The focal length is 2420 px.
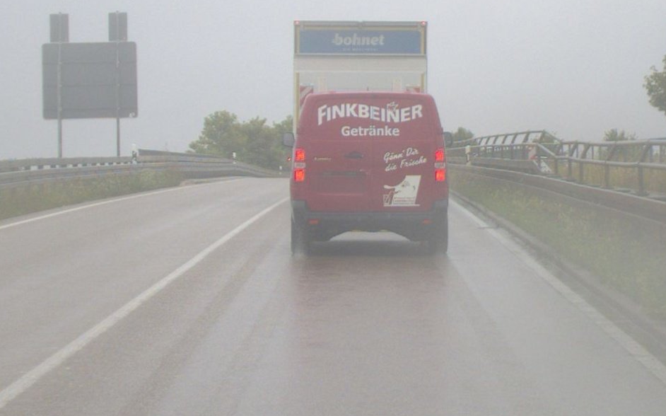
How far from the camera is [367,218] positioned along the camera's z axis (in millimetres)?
27233

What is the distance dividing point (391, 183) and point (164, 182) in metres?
37.5

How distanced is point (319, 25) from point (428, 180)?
1846 centimetres

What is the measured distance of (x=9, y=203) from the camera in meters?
39.4

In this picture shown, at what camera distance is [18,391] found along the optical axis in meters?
13.4

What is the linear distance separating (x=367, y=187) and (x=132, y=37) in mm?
50335

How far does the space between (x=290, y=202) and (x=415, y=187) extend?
1416 mm

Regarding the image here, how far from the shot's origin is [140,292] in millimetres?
21229

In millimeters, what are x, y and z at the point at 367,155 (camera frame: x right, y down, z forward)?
(395, -589, 27286)

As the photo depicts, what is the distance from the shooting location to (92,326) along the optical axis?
18368 mm

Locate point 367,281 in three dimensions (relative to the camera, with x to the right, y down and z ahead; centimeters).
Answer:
(39, 82, 2739)

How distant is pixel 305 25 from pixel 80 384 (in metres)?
31.7

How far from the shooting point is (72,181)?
167ft

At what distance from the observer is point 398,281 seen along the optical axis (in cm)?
2737

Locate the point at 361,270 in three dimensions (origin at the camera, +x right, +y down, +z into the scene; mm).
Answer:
(295, 635, 24793)

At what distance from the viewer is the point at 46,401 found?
13.1 m

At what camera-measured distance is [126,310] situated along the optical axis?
19523mm
